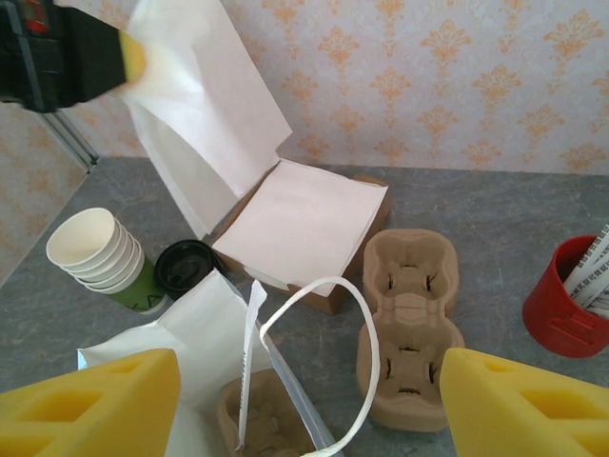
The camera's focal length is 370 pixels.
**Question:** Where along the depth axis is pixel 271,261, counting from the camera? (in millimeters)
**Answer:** Approximately 523 millimeters

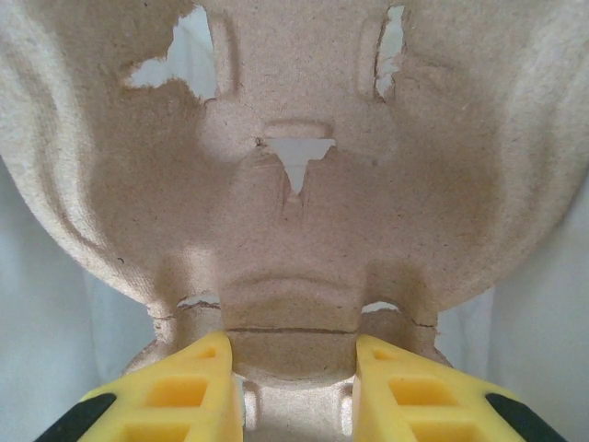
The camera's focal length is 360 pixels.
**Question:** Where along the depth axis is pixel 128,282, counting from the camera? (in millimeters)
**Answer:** Approximately 84 millimeters

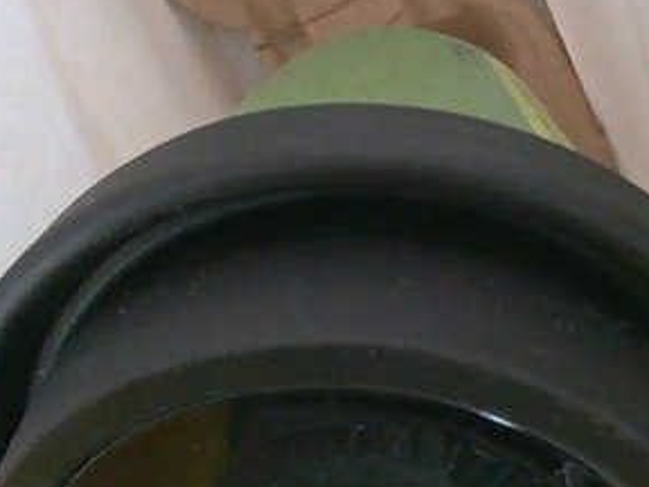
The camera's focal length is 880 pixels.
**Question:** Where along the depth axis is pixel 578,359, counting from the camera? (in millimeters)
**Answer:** Approximately 67 millimeters

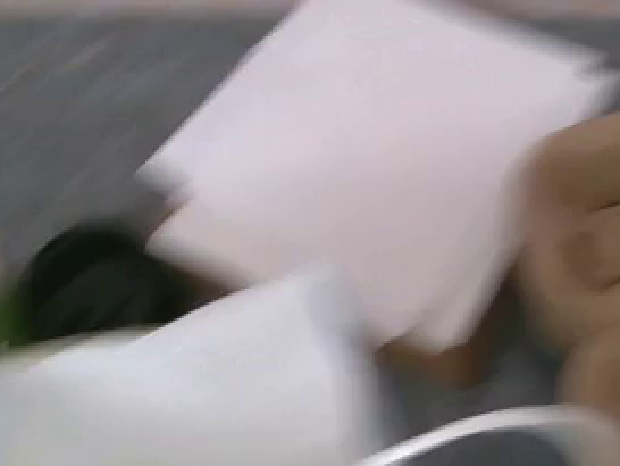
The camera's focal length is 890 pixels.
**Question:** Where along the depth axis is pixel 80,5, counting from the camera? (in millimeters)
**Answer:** Approximately 774 millimeters

